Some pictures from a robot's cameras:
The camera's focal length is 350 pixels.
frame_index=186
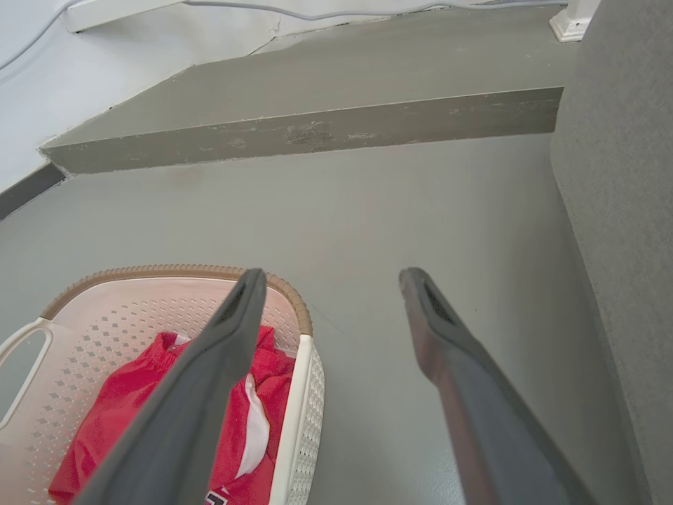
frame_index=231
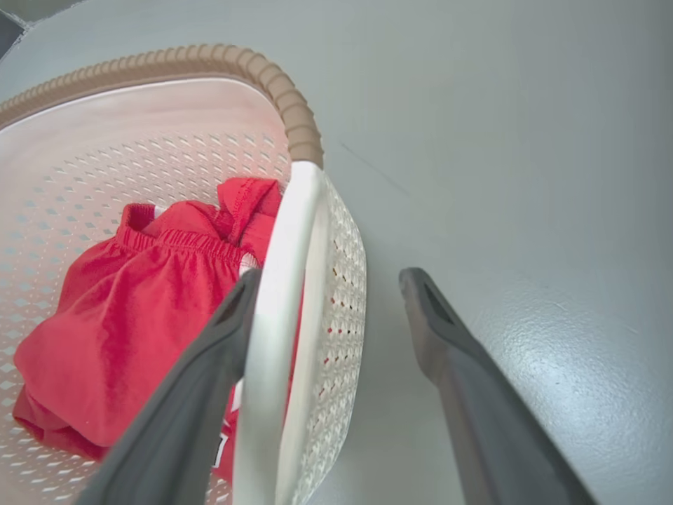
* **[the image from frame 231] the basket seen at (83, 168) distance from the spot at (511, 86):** 11.2 inches
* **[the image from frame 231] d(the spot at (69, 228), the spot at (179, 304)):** 4.7 inches
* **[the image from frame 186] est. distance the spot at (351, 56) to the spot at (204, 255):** 17.2 inches
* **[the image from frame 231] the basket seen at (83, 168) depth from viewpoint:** 8.4 inches
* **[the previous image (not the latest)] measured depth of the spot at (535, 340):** 13.6 inches
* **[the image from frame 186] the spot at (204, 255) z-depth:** 19.9 inches
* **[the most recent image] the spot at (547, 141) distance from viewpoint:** 8.4 inches
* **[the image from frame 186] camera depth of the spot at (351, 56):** 24.3 inches
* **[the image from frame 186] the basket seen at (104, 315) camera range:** 14.2 inches
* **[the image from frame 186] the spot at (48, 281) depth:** 21.4 inches
